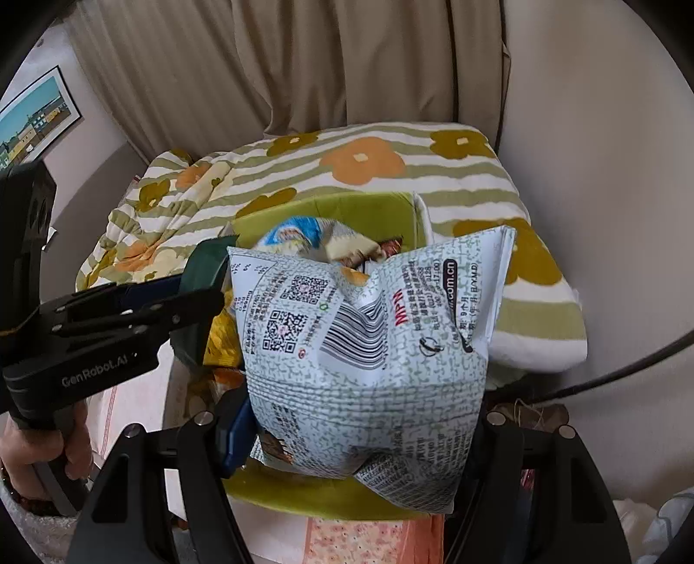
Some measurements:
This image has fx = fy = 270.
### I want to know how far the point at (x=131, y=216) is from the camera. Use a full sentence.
From the viewpoint of this photo, the point at (x=131, y=216) is 35.8 inches away.

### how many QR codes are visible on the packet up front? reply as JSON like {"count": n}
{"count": 2}

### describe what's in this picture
A gripper camera view of a puffy white printed packet held over a green bin with other packets in it, with a striped floral bed and curtains behind and a hand holding another black gripper at the left.

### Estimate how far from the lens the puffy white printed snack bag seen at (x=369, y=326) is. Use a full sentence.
The depth of the puffy white printed snack bag seen at (x=369, y=326) is 3.5 inches.

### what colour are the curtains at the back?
brownish beige

